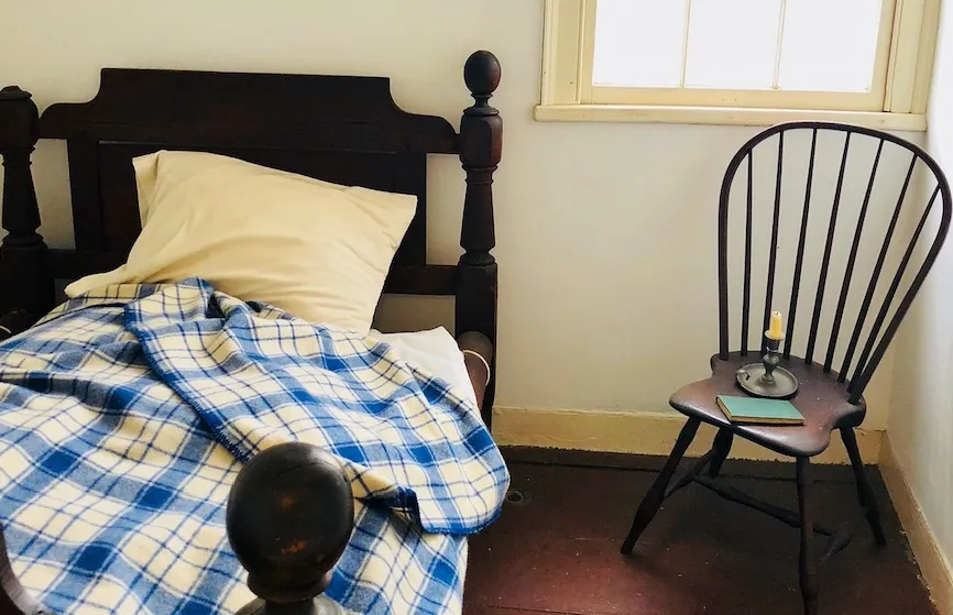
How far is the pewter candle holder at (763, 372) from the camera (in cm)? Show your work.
Endpoints: (735, 380), (797, 380)
Actual size ~ 12.9 cm
Size in the image = 797 - 735 = 62 px
Focal length ~ 930 px
Depth = focal length * actual size / size in the image = 930 * 12.9 / 62 = 193.5 cm
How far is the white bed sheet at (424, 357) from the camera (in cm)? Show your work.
Endpoints: (370, 331), (476, 401)
Actual size ~ 26.0 cm
Size in the image = sqrt((476 - 370)**2 + (401 - 331)**2) = 127 px
Depth = focal length * actual size / size in the image = 930 * 26.0 / 127 = 190.4 cm
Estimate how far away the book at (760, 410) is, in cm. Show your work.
Endpoints: (719, 408), (801, 413)
Actual size ~ 15.9 cm
Size in the image = sqrt((801 - 719)**2 + (413 - 408)**2) = 82 px
Depth = focal length * actual size / size in the image = 930 * 15.9 / 82 = 180.3 cm
